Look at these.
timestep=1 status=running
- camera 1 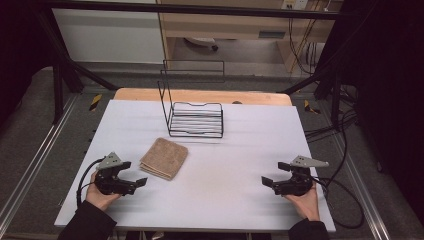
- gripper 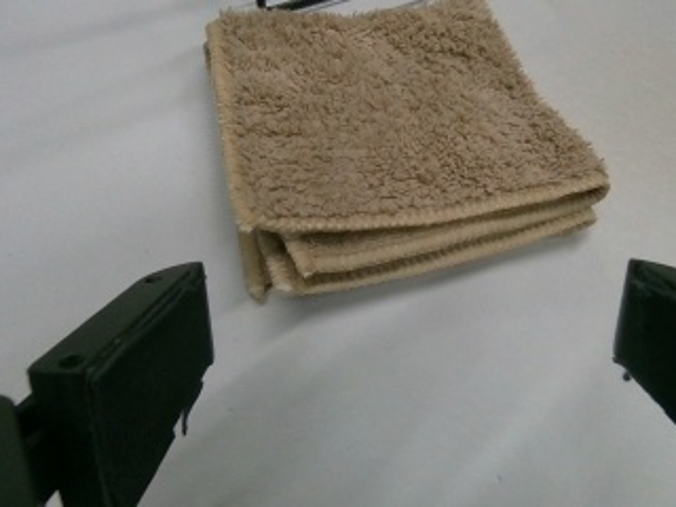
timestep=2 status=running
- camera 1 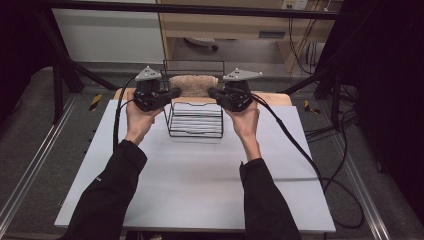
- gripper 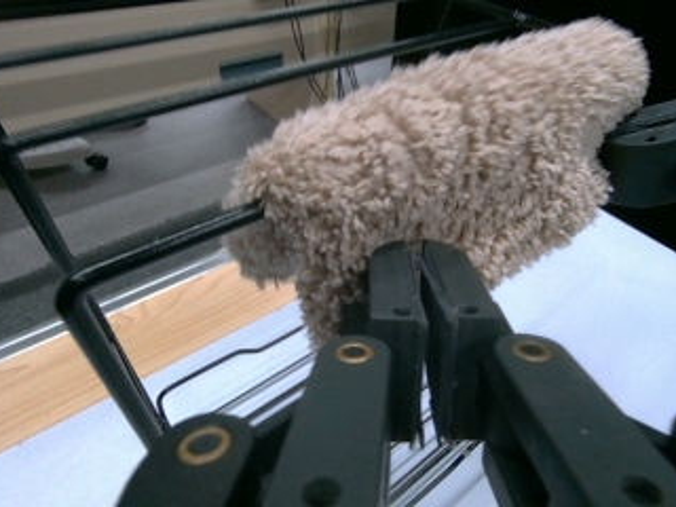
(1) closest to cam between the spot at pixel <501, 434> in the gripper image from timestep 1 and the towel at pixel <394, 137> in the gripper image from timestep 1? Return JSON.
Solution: {"answer": "spot at pixel <501, 434> in the gripper image from timestep 1"}
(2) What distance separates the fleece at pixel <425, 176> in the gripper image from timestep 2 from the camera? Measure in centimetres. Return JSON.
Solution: {"answer_cm": 12.0}
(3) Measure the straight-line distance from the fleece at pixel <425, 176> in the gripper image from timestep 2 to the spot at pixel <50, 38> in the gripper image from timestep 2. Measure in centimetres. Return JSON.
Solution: {"answer_cm": 124.4}
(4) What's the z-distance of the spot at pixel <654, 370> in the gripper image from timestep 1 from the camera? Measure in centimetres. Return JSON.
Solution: {"answer_cm": 7.8}
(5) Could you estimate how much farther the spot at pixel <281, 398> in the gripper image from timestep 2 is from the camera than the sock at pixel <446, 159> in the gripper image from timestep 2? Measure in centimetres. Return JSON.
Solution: {"answer_cm": 22.6}
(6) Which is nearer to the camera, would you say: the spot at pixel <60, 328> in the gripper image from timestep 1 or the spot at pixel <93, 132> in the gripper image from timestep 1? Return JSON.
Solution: {"answer": "spot at pixel <60, 328> in the gripper image from timestep 1"}
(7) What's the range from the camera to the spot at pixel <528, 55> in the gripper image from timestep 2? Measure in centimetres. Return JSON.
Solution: {"answer_cm": 13.4}
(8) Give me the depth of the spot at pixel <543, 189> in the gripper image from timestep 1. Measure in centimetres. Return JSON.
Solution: {"answer_cm": 15.0}
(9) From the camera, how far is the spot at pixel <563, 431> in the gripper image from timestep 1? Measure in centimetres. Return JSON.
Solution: {"answer_cm": 12.2}
